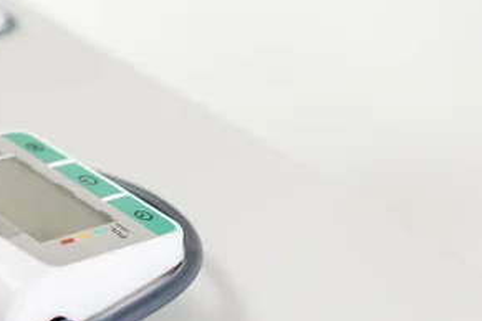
Q1. between the surface at 103,96 and the digital display screen at 27,199 which is further from camera
A1. surface at 103,96

Q2. Estimate depth: the green button at 143,214. I need it in centimetres.
A2. 66.7

Q3. Say the depth of the surface at 308,229. I need it in centimetres.
A3. 71.8

Q4. What's the as-the-crow-flies distance from the green button at 143,214 to the digital display screen at 27,199 in centimetres?
A4. 4.3

Q5. How far into the scene is the surface at 90,90, counting from the camera in centimetres?
A5. 79.7

Q6. Along the viewing direction, how far away is the surface at 72,73 in centimetres?
A6. 80.9

